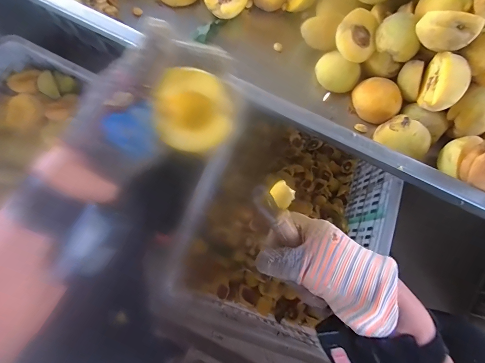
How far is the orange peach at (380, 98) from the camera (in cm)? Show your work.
Edge pixels: (350, 99), (402, 99)
Actual span ~ 7.3 cm
Apparent span = 402 - 350 = 52 px
Focal length ~ 290 px
Distance = focal length * actual span / apparent span = 290 * 7.3 / 52 = 40.7 cm
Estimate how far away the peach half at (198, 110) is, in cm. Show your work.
Edge pixels: (193, 67), (193, 153)
Actual span ~ 7.5 cm
Apparent span = 153 - 67 = 86 px
Distance = focal length * actual span / apparent span = 290 * 7.5 / 86 = 25.3 cm
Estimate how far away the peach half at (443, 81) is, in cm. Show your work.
Edge pixels: (453, 53), (433, 112)
Actual span ~ 7.9 cm
Apparent span = sqrt((453 - 433)**2 + (112 - 53)**2) = 62 px
Distance = focal length * actual span / apparent span = 290 * 7.9 / 62 = 37.0 cm
